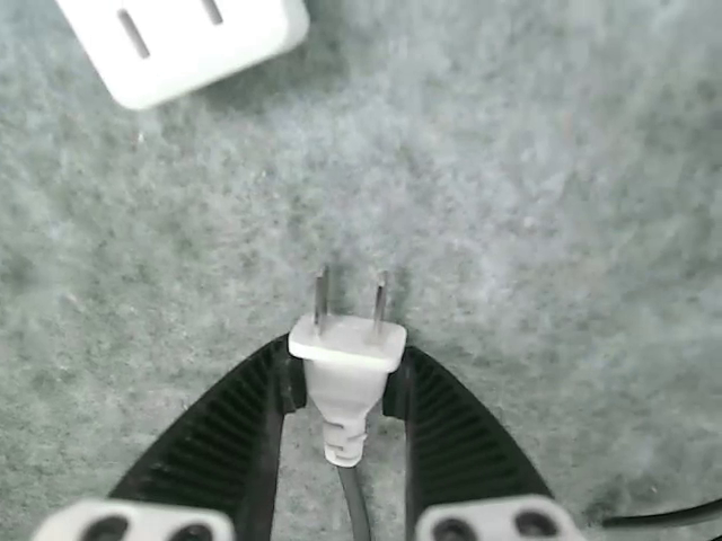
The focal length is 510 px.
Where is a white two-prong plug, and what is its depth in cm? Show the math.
Location: (341, 361)
Opposite edges: (289, 341), (386, 381)
Apparent span = √((386 - 289)² + (381 - 341)²) = 105 px
Real span ≈ 2.3 cm
Depth = focal length · real span / apparent span = 510 · 2.3 / 105 = 11.2 cm
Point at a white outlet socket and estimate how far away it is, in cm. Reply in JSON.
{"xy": [186, 38], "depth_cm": 7.4}
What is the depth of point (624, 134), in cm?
9.4
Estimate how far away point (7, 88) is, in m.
0.100
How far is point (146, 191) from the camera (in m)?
0.108
